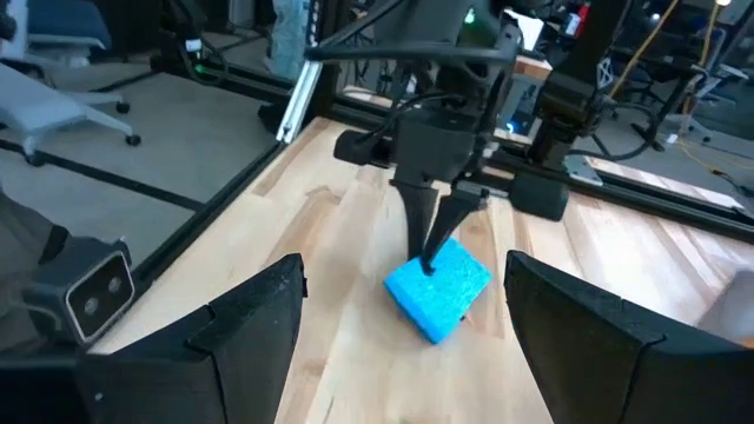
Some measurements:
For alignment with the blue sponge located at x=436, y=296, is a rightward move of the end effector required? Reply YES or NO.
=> YES.
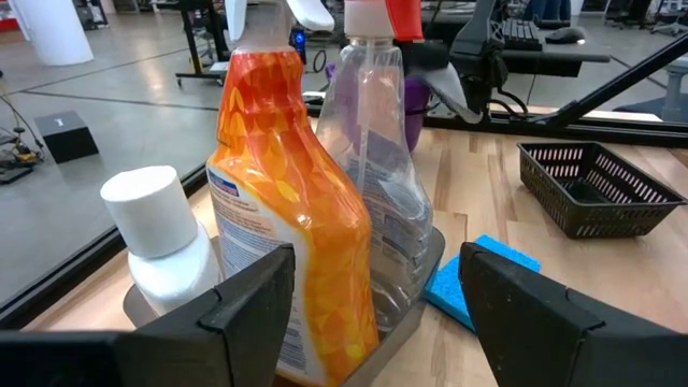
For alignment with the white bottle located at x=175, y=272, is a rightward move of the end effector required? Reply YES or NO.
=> NO.
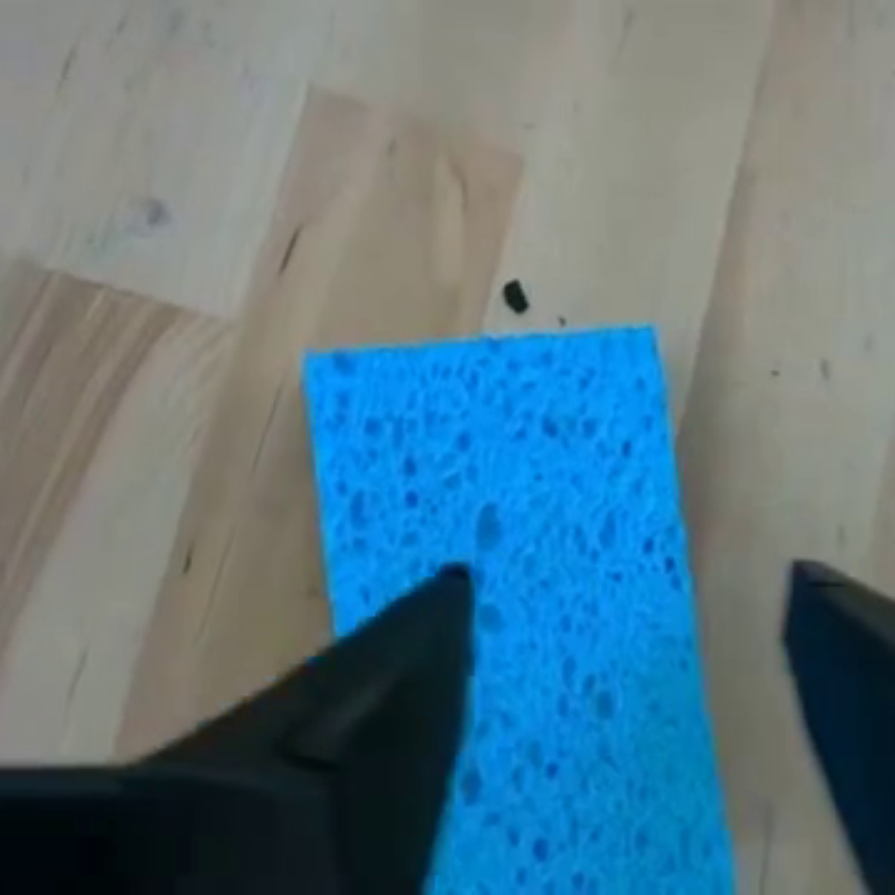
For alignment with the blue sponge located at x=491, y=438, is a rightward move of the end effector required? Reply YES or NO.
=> NO.
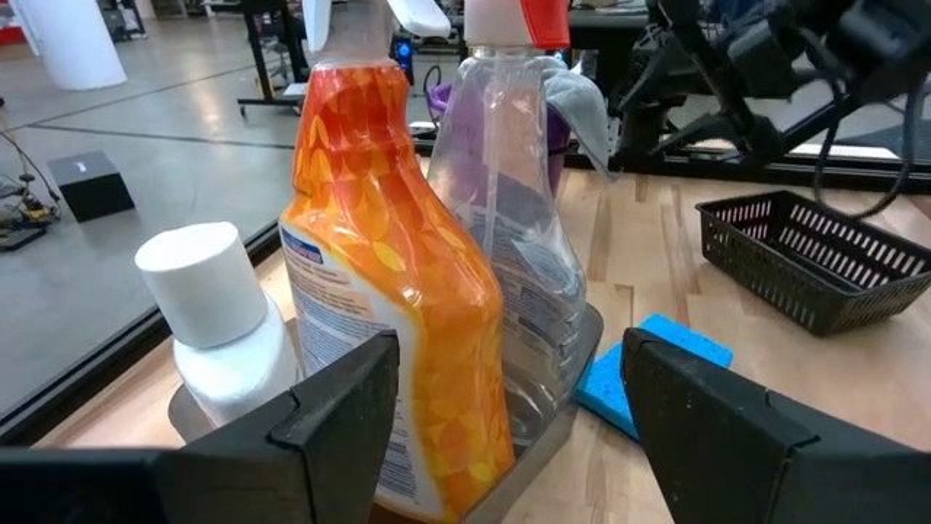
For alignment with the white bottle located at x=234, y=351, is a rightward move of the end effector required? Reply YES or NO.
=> NO.
